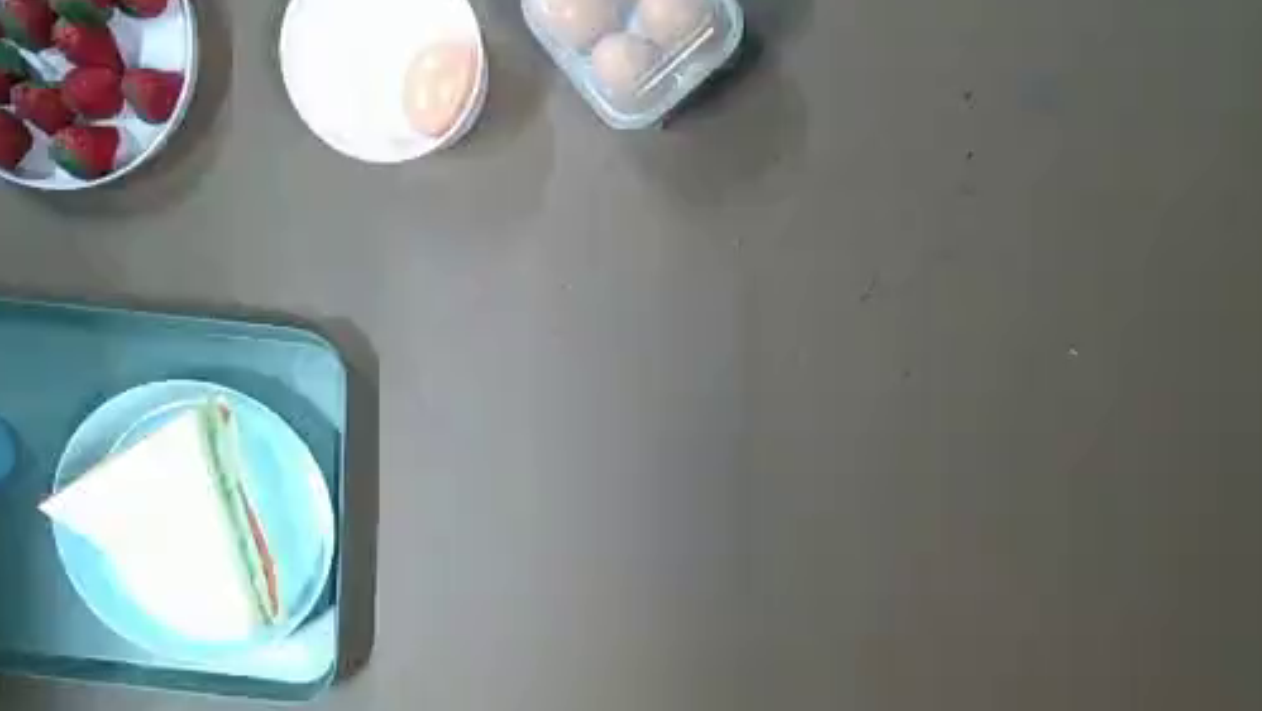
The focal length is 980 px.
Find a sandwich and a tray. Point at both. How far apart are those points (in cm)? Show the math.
Sandwich: pixel (170, 512), depth ≈ 58.9 cm
Tray: pixel (41, 360), depth ≈ 63.4 cm
Gap in the image plane ≈ 14.9 cm
Depth gap = 63.4 - 58.9 = 4.5 cm
Distance = sqrt(gap in the image plane^2 + depth gap^2) = sqrt(14.9^2 + 4.5^2) = 15.6 cm
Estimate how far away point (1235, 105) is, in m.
0.583
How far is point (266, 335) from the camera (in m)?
0.618
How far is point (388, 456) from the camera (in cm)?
63.8
